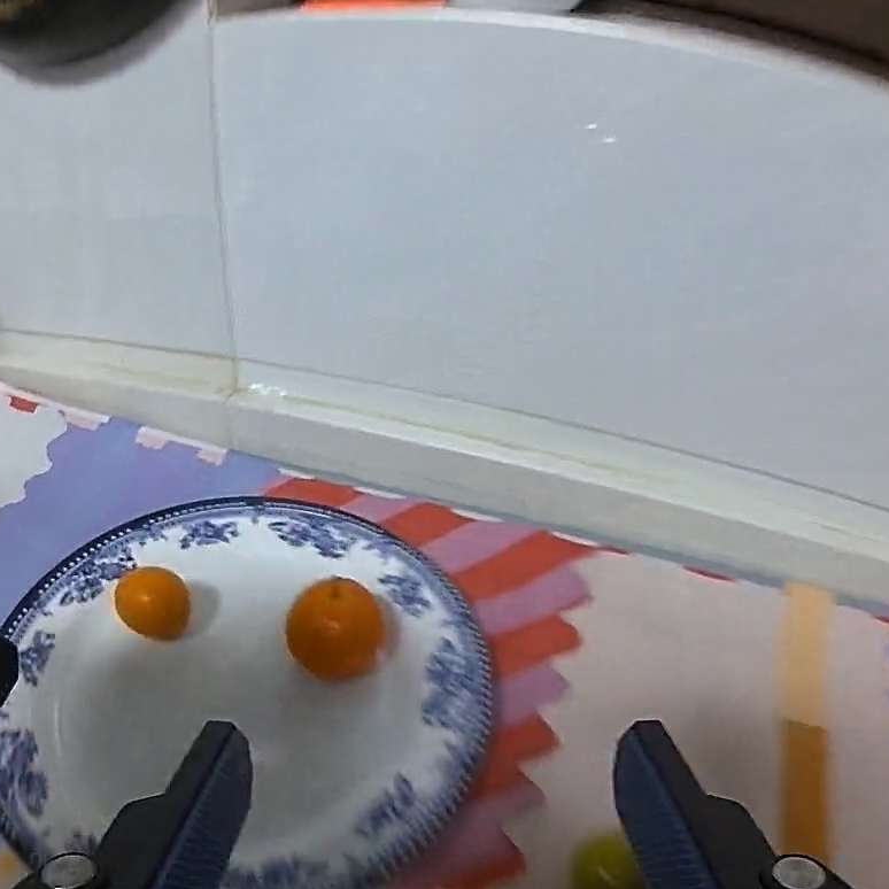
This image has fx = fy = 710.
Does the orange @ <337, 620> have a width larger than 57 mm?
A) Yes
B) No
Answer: B)
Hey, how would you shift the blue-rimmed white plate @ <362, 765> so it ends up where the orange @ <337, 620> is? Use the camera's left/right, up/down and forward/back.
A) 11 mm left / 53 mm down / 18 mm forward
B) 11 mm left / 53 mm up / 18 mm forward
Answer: B)
